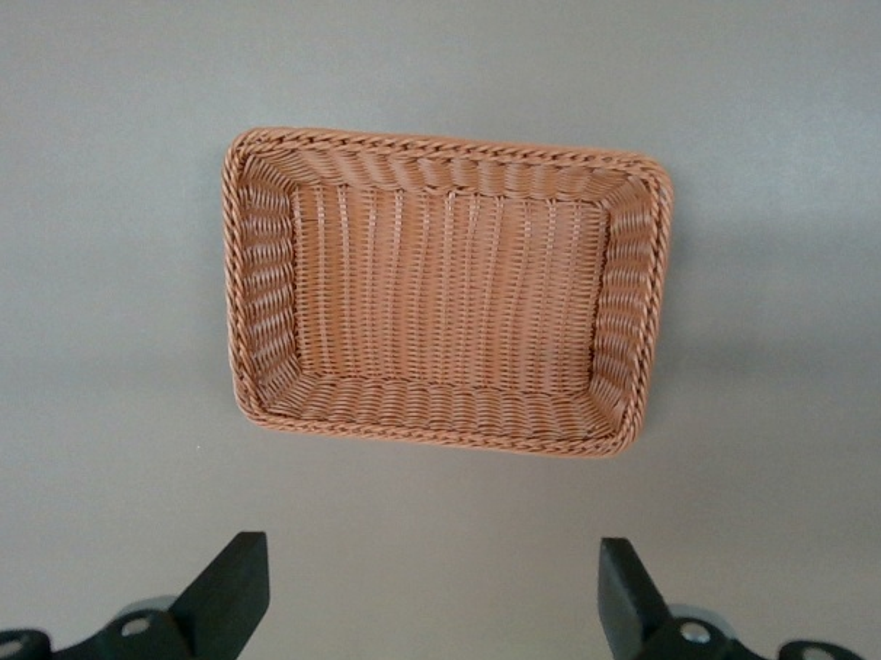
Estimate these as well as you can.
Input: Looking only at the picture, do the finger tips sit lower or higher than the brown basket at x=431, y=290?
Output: lower
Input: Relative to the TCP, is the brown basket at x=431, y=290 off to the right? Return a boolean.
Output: false
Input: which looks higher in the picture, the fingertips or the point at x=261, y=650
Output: the fingertips
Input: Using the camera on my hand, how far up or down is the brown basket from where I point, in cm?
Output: up: 9.0cm
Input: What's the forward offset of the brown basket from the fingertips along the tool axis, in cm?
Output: about 34.9cm
